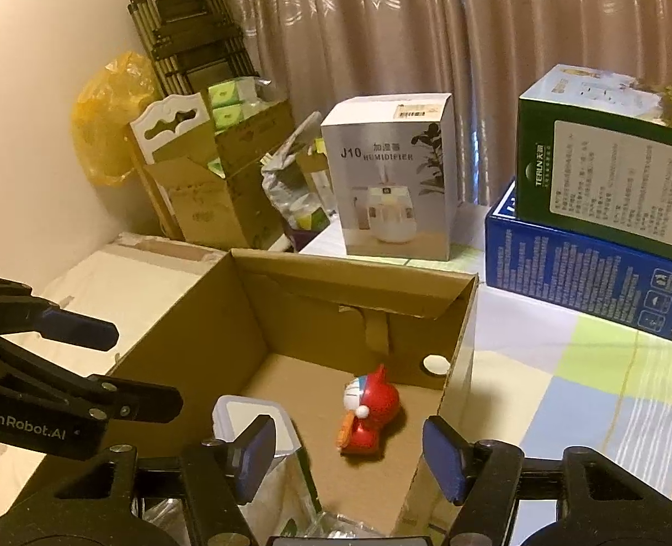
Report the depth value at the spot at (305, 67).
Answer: 156.8 cm
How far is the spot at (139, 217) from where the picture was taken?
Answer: 157.3 cm
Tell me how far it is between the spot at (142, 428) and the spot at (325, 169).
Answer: 86.8 cm
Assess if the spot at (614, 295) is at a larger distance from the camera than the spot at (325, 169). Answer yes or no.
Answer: no
